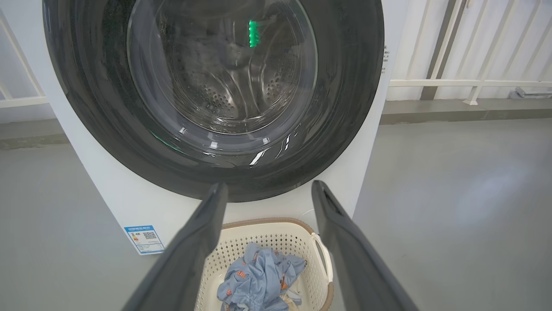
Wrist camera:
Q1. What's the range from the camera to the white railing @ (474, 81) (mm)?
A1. Roughly 1354 mm.

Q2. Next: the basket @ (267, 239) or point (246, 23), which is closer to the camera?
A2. That's point (246, 23).

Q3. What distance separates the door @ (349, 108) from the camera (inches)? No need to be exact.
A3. It's roughly 14 in from the lens.

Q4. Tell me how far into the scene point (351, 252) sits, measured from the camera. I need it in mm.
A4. Close to 69 mm.

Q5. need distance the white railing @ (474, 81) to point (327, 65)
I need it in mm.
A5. The distance is about 1617 mm.

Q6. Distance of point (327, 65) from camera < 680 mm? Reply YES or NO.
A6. YES.

